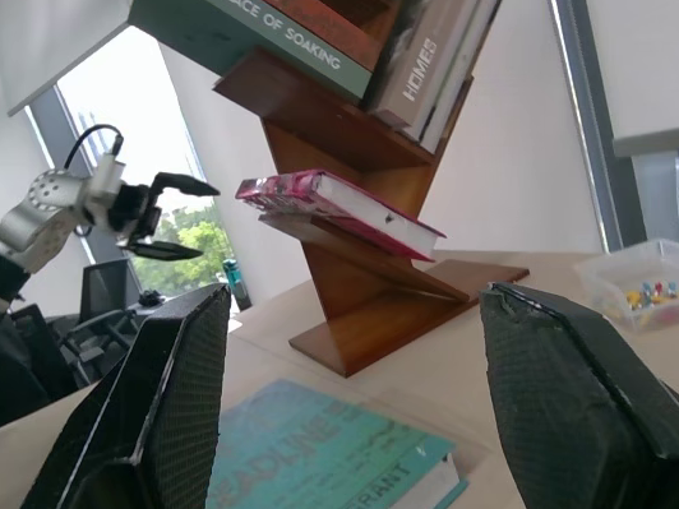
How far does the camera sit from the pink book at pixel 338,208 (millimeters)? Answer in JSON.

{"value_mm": 446}

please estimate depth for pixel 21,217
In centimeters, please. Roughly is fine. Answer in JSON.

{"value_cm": 50}

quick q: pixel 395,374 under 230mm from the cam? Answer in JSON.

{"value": false}

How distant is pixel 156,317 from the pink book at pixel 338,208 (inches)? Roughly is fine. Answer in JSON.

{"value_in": 15}

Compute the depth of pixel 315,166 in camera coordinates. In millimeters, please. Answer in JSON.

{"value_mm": 678}

